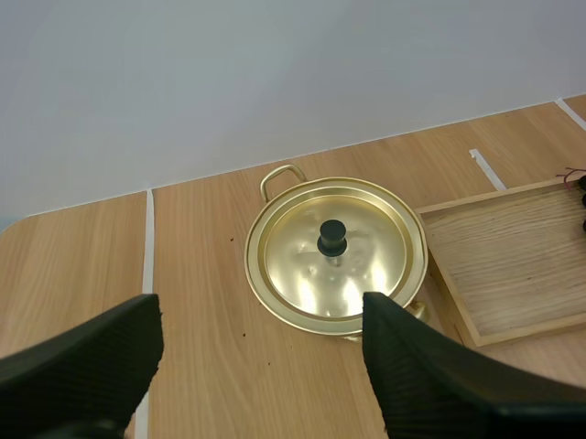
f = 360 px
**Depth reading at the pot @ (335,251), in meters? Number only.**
0.327

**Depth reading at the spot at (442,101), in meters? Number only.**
0.490

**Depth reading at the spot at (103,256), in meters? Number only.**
0.447

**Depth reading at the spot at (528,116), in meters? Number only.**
0.517

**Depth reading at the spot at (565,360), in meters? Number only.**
0.325

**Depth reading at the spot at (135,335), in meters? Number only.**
0.101

